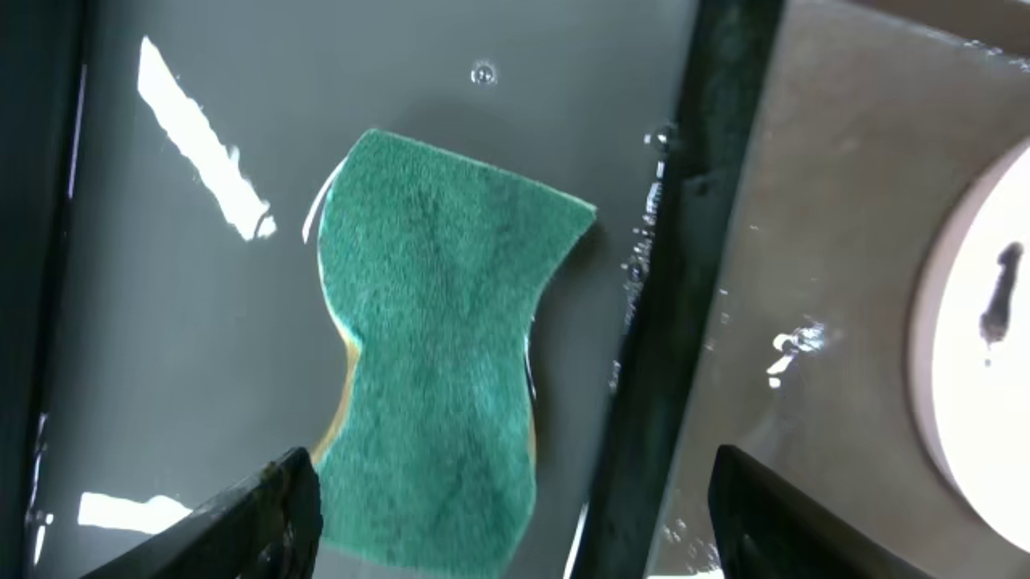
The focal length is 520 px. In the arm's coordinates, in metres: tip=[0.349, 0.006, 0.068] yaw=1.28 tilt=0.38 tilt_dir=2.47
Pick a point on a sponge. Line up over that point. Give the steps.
Sponge: at (443, 336)
Spot straight below the gripper: (486, 393)
Offset right in the image: about -0.011 m
Offset up in the image: about 0.016 m
Image right, in the arm's axes = (cos(yaw), sin(yaw)) = (cos(1.28), sin(1.28)) = (0.287, 0.958)
Image up, in the arm's axes = (-sin(yaw), cos(yaw)) = (-0.958, 0.287)
Move = offset right * image right + offset up * image up = -0.011 * (0.287, 0.958) + 0.016 * (-0.958, 0.287) = (-0.018, -0.006) m
Goal = tip + move = (0.349, 0.006) + (-0.018, -0.006) = (0.331, 0.000) m
Length of the move = sqrt((-0.018)^2 + (-0.006)^2) = 0.019 m
Already lined up (within 0.02 m)? 0.019 < 0.02, so yes
